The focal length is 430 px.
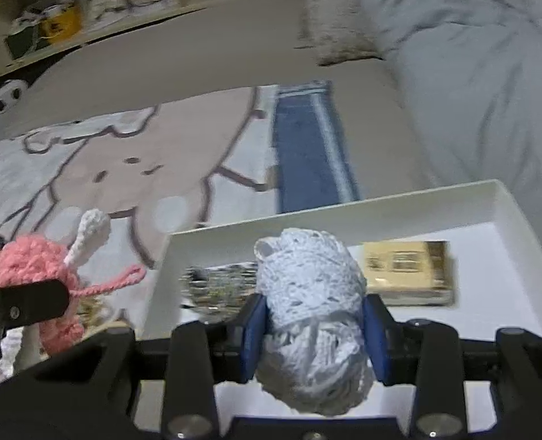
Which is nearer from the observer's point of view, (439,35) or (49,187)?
(439,35)

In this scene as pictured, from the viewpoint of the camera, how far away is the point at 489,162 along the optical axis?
14.53 inches

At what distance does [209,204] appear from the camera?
48.4 centimetres

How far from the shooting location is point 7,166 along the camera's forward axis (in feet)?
2.228

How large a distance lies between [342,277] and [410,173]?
0.383 m

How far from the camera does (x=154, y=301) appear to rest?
0.353 meters

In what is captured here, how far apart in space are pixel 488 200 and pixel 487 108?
10.1cm

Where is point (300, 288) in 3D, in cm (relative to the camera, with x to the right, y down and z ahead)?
(0.9, 2.2, 13.2)

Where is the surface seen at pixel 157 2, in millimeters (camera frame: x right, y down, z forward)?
(-353, -637, 1119)

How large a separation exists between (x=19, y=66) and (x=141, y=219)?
3.569 feet

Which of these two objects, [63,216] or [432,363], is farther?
[63,216]

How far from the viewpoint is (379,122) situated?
0.573 meters

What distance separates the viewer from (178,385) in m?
0.069

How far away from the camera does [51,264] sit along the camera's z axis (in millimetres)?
187

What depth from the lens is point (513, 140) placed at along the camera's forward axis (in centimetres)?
34.5

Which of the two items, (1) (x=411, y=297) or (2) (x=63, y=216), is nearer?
(1) (x=411, y=297)

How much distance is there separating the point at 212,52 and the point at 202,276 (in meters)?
0.643

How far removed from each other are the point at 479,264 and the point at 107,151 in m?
0.549

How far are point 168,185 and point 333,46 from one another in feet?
1.351

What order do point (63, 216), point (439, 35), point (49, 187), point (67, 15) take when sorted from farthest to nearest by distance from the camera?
point (67, 15) > point (49, 187) > point (63, 216) > point (439, 35)

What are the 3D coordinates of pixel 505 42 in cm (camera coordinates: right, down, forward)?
(27.7, -21.3, 42.0)

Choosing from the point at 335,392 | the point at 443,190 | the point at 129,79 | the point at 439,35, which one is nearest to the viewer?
the point at 335,392

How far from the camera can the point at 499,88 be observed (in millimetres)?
381
